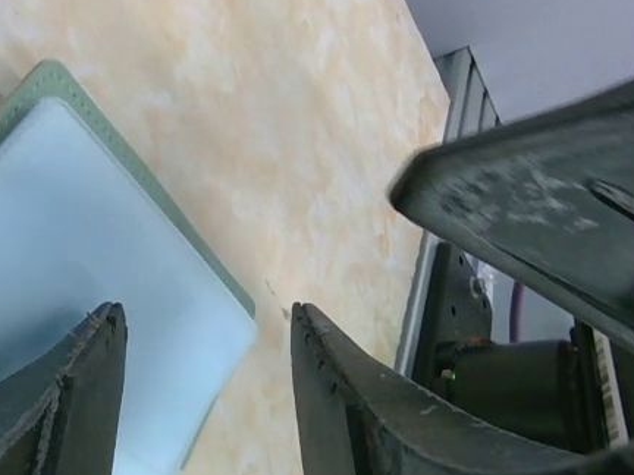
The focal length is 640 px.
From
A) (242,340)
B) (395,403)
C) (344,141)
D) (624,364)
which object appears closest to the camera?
(395,403)

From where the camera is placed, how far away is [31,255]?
0.136 meters

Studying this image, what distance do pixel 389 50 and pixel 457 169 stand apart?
296 millimetres

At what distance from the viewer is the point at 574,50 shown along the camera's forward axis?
1.758 feet

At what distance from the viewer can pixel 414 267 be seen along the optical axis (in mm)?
372

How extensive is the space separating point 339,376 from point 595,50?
509mm

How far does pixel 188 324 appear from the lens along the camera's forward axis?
17.4cm

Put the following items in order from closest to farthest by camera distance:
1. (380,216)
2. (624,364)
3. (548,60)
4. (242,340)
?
(242,340) → (624,364) → (380,216) → (548,60)

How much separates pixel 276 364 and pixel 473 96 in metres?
0.366

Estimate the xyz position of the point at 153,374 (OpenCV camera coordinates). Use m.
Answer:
(-0.043, 0.036, 0.163)

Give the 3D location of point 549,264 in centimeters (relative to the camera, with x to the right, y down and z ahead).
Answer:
(4.7, 0.6, 14.0)

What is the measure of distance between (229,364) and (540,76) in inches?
18.06

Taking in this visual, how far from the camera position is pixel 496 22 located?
1.742 ft

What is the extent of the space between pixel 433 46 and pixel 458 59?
26mm

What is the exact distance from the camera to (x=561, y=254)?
5.47 inches

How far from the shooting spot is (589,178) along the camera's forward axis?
132mm

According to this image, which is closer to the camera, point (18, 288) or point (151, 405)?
point (18, 288)

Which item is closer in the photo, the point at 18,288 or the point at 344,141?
the point at 18,288

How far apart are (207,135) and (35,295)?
0.347 ft

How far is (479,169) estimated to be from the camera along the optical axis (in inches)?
5.02

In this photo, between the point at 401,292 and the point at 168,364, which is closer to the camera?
the point at 168,364

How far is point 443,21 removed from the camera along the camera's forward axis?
536 millimetres

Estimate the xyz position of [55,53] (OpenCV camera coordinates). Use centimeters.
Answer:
(-7.5, -5.3, 17.1)
